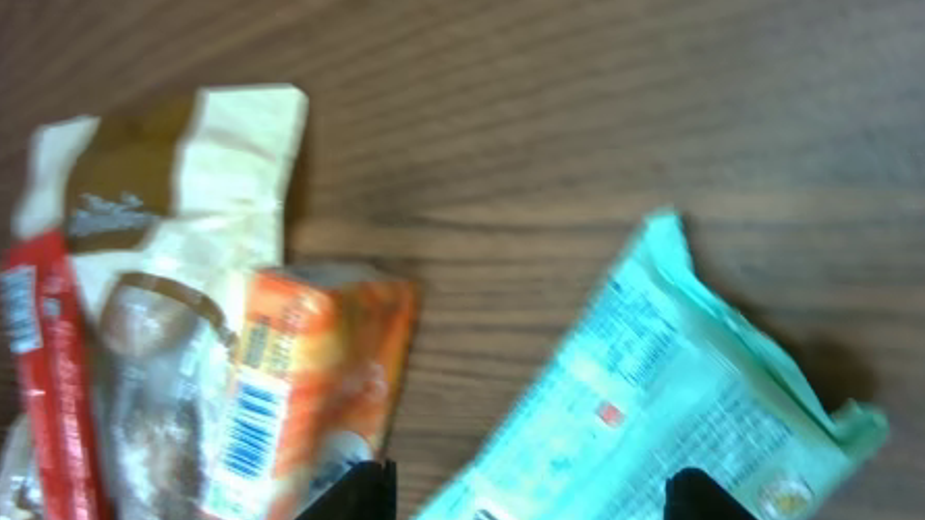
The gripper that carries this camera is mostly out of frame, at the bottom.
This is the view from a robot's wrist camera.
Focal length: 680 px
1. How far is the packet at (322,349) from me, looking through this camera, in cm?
18.1 cm
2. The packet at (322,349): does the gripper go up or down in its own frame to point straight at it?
down
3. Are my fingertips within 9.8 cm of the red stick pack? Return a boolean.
false
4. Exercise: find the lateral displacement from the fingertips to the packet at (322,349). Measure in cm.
5.8 cm to the left
